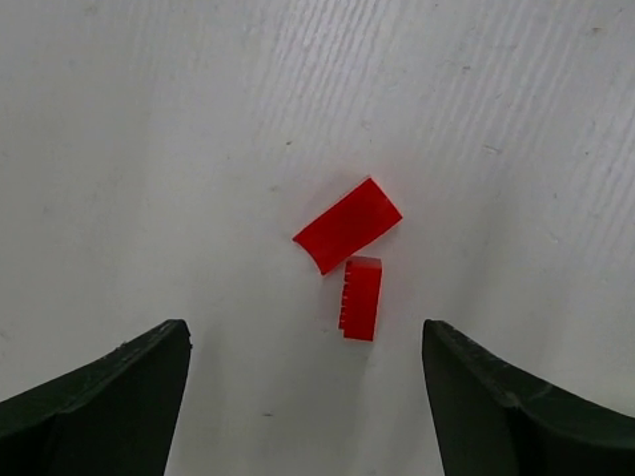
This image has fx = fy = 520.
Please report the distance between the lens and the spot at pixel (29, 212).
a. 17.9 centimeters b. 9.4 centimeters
a.
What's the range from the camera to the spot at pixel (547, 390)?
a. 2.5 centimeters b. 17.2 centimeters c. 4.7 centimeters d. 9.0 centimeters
d.
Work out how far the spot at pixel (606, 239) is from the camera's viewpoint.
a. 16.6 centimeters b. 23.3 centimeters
a.
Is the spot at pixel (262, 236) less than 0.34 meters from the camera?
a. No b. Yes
b.
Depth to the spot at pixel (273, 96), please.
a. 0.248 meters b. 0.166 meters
b.
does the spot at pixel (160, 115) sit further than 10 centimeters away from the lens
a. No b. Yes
b.
